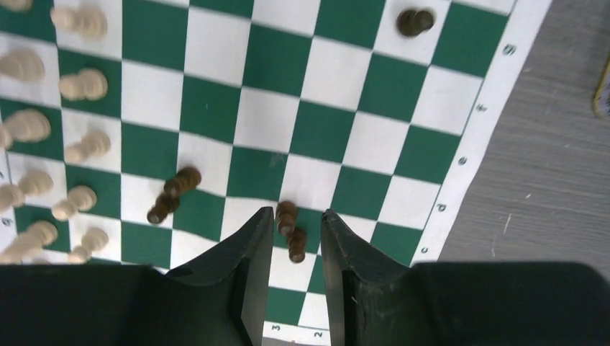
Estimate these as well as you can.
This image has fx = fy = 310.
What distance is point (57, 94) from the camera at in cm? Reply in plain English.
That's 19.1 cm.
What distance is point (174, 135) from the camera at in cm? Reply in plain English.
That's 20.2 cm.
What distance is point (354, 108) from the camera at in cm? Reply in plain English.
That's 19.9 cm.
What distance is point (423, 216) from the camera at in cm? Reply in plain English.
That's 22.9 cm.
